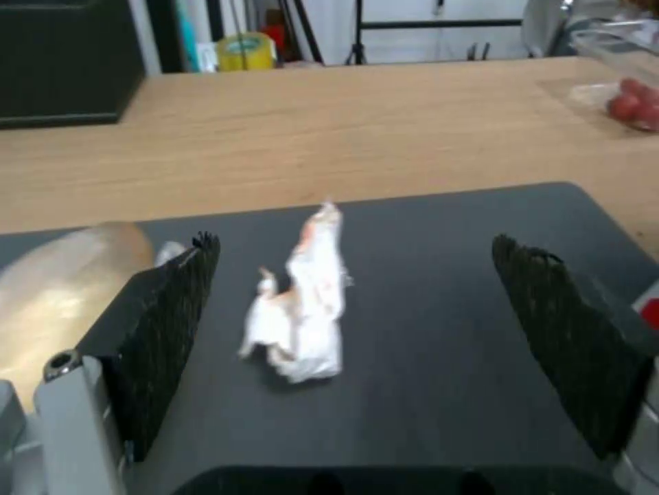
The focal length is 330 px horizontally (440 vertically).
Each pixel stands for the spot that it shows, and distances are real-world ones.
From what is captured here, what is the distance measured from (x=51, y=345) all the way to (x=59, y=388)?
0.08m

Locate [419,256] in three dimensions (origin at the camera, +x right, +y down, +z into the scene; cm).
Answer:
(6.4, 0.4, 23.9)

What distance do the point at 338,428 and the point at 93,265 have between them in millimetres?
121

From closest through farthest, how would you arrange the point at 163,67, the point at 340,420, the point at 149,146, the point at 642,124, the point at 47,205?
1. the point at 340,420
2. the point at 47,205
3. the point at 149,146
4. the point at 642,124
5. the point at 163,67

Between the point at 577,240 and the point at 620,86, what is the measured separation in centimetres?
27.6

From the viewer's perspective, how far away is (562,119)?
0.41 meters

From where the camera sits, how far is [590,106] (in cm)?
44.1

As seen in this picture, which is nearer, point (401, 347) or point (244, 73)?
point (401, 347)

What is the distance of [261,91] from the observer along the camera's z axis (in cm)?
41.5

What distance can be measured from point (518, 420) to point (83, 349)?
0.19m

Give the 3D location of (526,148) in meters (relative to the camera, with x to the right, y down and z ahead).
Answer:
(0.211, -0.080, 0.355)

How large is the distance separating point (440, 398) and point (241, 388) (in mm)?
104

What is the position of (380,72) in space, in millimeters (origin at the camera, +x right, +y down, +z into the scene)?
(69, -179, 452)

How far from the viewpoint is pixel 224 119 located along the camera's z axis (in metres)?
0.37

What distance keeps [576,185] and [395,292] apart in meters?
0.23

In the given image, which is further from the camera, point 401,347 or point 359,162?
point 359,162

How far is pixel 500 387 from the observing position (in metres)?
0.18

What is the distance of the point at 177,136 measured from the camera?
34.5cm

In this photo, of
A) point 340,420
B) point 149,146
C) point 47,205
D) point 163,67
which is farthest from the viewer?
point 163,67

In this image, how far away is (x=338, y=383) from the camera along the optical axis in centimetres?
17.7

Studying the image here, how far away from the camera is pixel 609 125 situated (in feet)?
1.34

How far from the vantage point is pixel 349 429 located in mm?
164

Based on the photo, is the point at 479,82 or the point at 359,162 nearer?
the point at 359,162
